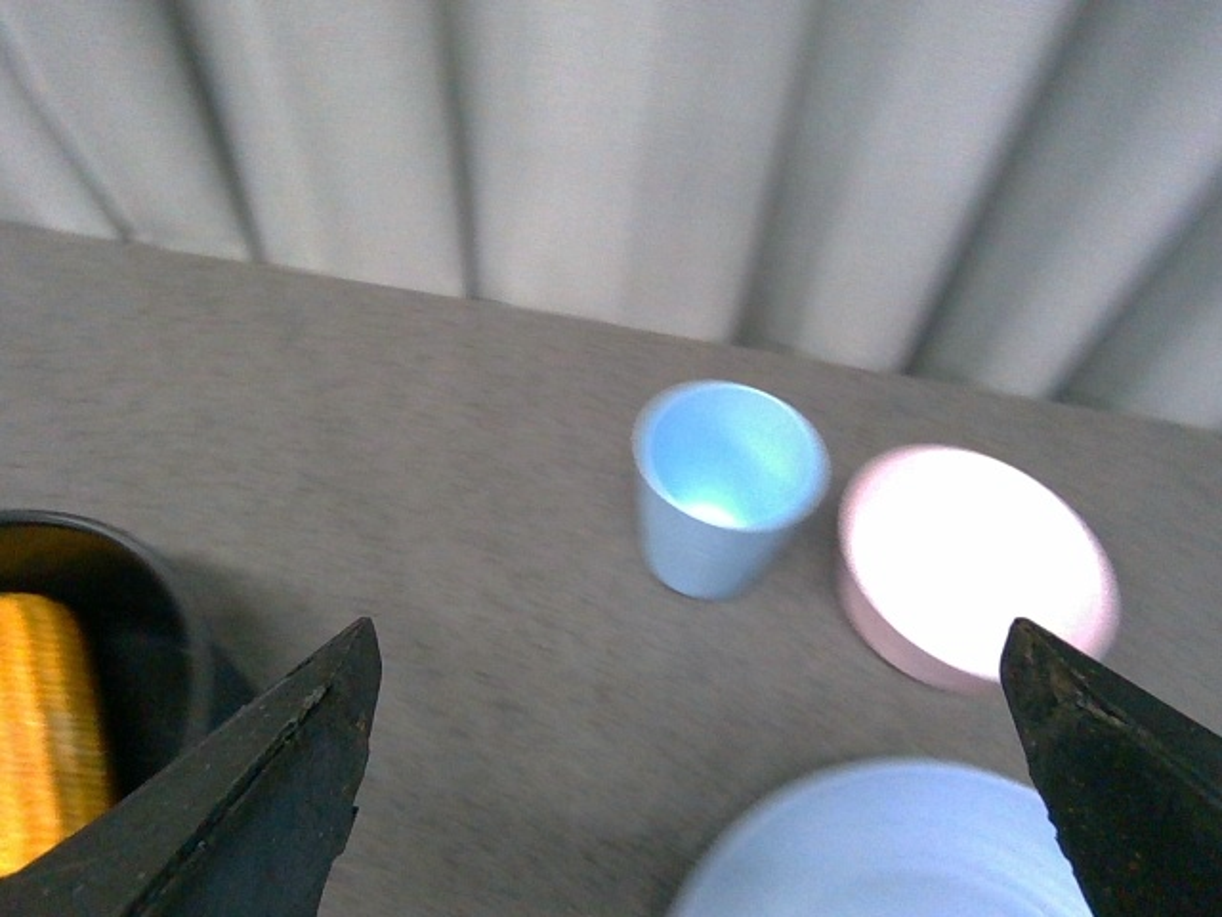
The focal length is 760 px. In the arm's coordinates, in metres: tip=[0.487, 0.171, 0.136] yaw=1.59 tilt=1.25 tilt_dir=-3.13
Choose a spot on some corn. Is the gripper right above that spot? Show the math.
Corn: pixel (58, 782)
Where the gripper would land: below the image
Gap right in the image ≈ -0.192 m
Gap up in the image ≈ 0.041 m
Image right, in the arm's axes = (cos(yaw), sin(yaw)) = (cos(1.59), sin(1.59)) = (-0.019, 1.000)
Image up, in the arm's axes = (-sin(yaw), cos(yaw)) = (-1.000, -0.019)
Move = gap right × image right + gap up × image up = -0.192 × (-0.019, 1.000) + 0.041 × (-1.000, -0.019) = (-0.037, -0.193) m
Target = tip + move = (0.487, 0.171) + (-0.037, -0.193) = (0.450, -0.022) m
Length of the move = √((-0.037)² + (-0.193)²) = 0.197 m
Lined up (within 0.02 m)? 0.197 ≥ 0.02, so no
